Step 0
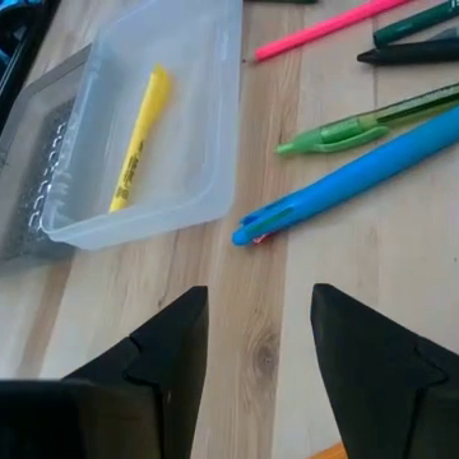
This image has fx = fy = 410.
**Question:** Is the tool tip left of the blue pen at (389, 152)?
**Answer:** Yep.

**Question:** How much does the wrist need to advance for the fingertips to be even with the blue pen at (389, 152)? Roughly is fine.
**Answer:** 4 inches.

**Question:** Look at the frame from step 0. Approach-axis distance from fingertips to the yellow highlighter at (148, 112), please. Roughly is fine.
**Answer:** 9 inches.

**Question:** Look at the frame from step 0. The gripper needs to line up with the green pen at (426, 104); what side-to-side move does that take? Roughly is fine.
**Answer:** 3 inches right.

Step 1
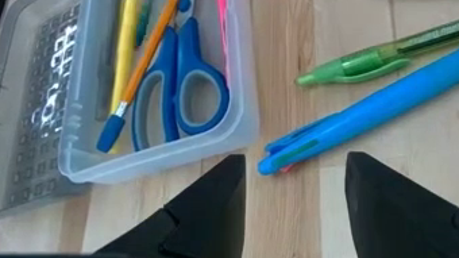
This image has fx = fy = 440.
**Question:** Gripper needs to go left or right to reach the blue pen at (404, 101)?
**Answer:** Right.

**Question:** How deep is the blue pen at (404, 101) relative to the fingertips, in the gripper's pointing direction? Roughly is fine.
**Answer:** 4 inches.

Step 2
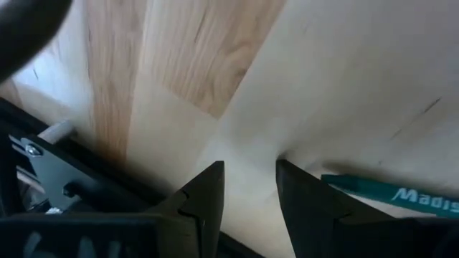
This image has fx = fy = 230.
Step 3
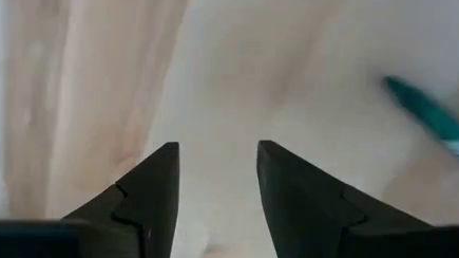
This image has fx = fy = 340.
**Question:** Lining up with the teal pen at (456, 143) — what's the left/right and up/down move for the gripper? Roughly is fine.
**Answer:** 3 inches right, 0 inches up.

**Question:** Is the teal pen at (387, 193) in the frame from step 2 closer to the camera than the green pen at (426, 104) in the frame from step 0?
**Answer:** Yep.

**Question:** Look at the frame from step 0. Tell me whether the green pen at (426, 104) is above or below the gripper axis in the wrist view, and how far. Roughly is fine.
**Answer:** 2 inches up.

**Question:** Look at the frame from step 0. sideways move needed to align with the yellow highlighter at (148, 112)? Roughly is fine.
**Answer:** 3 inches left.

